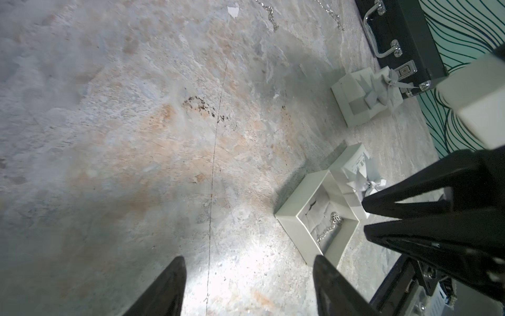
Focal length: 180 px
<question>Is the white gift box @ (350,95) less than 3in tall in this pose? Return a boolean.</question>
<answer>true</answer>
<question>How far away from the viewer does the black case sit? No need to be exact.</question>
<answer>14in</answer>
